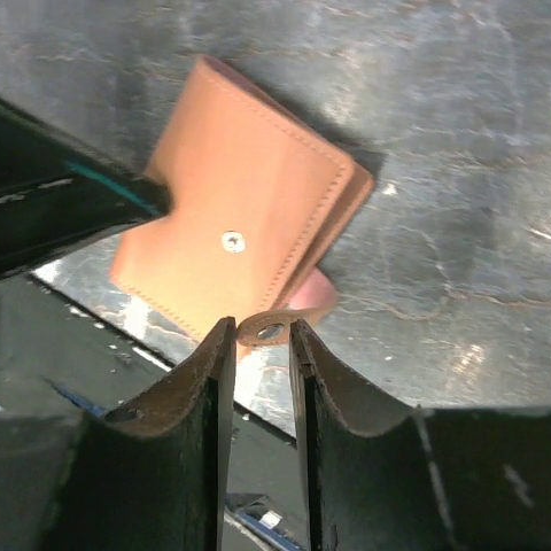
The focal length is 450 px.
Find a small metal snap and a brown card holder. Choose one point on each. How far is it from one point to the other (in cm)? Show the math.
Small metal snap: pixel (232, 240), depth ≈ 17.5 cm
Brown card holder: pixel (265, 194), depth ≈ 16.3 cm
Difference across the image ≈ 2.0 cm
Depth difference = 17.5 − 16.3 = 1.2 cm
Distance = √(difference across the image² + depth difference²) = √(2.0² + 1.2²) = 2.3 cm
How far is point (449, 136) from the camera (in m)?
0.146
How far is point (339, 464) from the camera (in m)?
0.065
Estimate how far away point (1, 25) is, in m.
0.213
